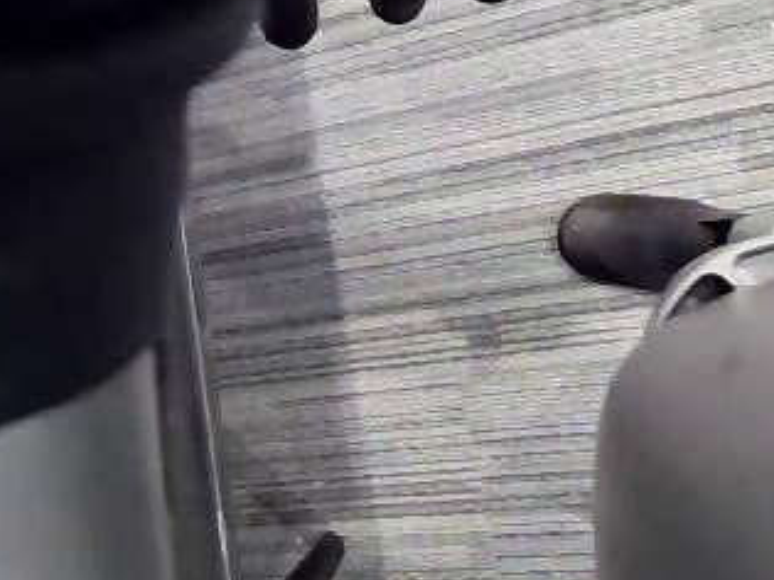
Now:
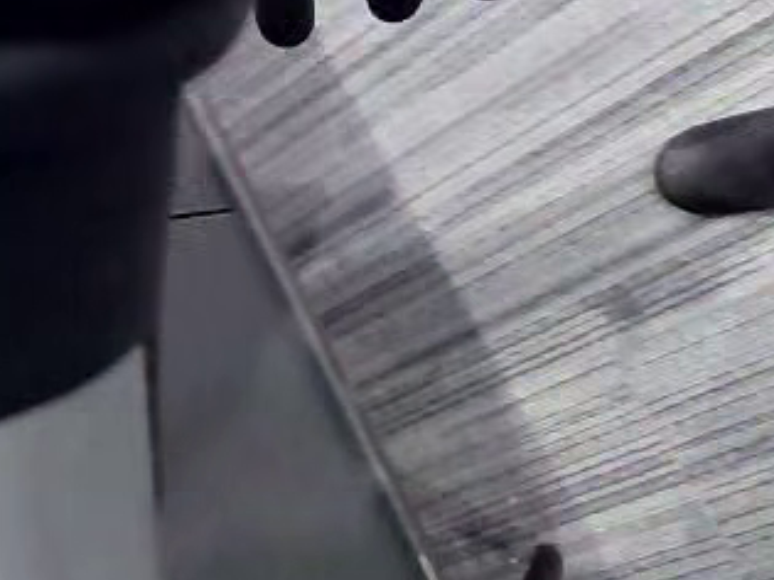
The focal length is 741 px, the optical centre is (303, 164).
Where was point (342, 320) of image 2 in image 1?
[219, 265]
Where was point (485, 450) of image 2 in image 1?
[309, 431]
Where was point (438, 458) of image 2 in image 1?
[263, 425]
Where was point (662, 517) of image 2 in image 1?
[448, 538]
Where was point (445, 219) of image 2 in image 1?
[350, 202]
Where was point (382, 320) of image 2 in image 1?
[254, 278]
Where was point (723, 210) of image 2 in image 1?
[605, 277]
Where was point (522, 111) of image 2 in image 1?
[458, 124]
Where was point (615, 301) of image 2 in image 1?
[479, 328]
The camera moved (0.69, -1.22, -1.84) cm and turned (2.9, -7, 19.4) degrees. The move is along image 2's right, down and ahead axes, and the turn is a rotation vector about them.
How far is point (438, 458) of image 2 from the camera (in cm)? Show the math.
Match in image 1: (263, 425)
Lens distortion: small
Corrected for the turn = (263, 425) rotated by (-2.9, 7, -19.4) degrees = (450, 453)
Parallax in x = 450 − 438 = 12 px
Pixels from centre = 450 − 303 = 147 px
Depth = (focal length × move right − pixels from centre × move ahead) ÷ parallax = (741 × 0.69 − 147 × (-1.84)) ÷ 12 = (511.29 − (-270.48)) ÷ 12 = 781.77 ÷ 12 = 65.1 cm
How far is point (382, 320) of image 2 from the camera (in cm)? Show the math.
Match in image 1: (254, 278)
Lens distortion: small
Corrected for the turn = (254, 278) rotated by (-2.9, 7, -19.4) degrees = (390, 311)
Parallax in y = 311 − 320 = -9 px, too small to triangulate
Estimated depth ≈ 68.8 cm
